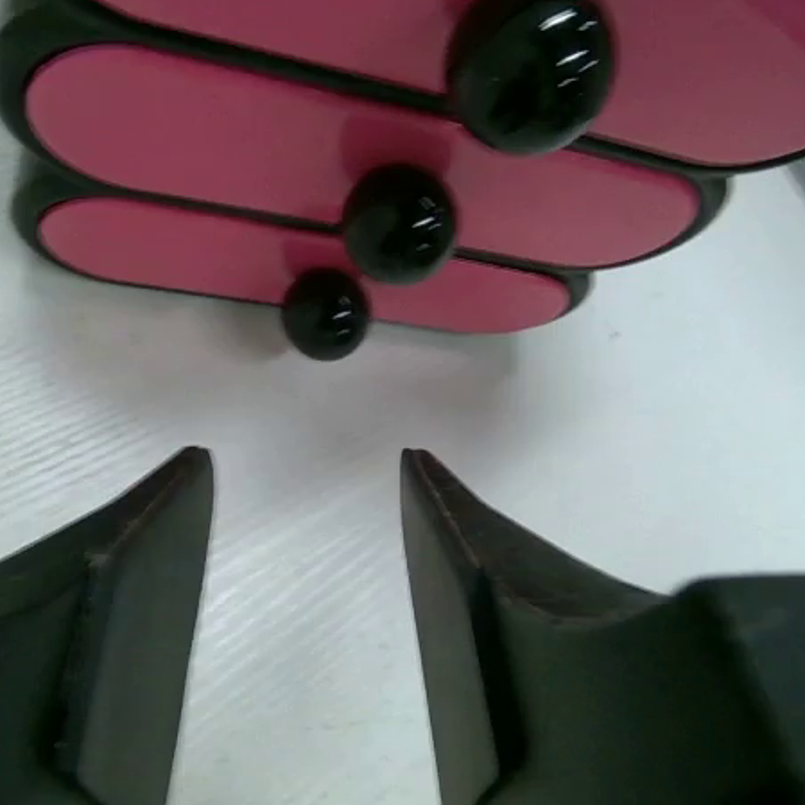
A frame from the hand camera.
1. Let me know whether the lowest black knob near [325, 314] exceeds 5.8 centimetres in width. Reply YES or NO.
NO.
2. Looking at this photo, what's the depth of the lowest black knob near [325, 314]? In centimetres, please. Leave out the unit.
21.7
